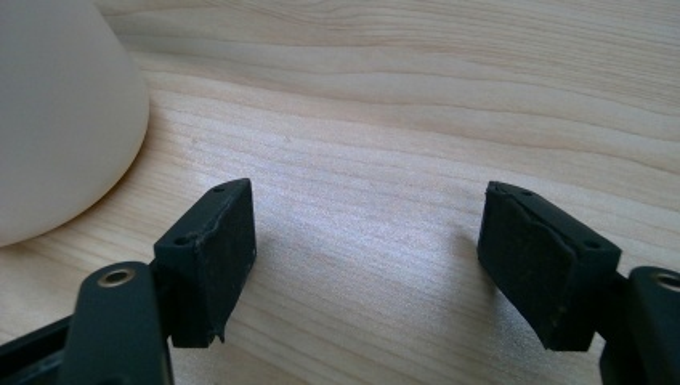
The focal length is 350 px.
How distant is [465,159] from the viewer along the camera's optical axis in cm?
12.1

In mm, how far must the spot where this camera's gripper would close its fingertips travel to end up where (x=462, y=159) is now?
39

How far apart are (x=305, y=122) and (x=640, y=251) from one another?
0.116m

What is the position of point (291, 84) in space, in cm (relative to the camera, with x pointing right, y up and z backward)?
(-1.9, 4.3, -13.8)

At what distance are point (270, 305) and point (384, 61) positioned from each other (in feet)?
0.343

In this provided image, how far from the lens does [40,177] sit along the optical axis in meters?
0.090

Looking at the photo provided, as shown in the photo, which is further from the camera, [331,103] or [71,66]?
[331,103]

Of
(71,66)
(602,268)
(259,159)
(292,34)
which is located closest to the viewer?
(602,268)

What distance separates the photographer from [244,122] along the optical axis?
0.421 feet

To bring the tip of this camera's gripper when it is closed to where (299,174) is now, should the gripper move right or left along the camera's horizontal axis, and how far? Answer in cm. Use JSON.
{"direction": "left", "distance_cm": 2.2}

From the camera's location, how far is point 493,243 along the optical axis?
8.5cm

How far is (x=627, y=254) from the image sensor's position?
105mm

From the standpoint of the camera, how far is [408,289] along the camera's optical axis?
100mm

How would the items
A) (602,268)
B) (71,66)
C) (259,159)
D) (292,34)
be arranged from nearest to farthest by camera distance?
(602,268), (71,66), (259,159), (292,34)

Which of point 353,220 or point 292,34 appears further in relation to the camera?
point 292,34

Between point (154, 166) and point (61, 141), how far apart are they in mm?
31

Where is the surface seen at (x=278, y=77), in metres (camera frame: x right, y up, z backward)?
(-0.024, 0.046, -0.139)

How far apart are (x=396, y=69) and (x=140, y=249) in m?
0.113

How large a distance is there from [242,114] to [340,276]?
0.232 ft

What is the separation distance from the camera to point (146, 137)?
0.125 m

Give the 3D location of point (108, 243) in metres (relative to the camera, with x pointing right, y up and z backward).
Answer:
(-0.071, -0.016, -0.106)

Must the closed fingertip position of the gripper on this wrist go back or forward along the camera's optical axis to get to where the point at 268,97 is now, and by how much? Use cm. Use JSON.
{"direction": "forward", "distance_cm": 2.2}

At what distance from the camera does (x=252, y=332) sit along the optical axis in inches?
3.72

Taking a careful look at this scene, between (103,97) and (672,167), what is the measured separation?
18.5cm

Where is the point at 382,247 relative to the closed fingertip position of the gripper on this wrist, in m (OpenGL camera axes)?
(0.004, -0.010, 0.006)

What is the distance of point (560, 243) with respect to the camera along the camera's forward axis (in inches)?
2.52

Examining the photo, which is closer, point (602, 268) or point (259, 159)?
point (602, 268)
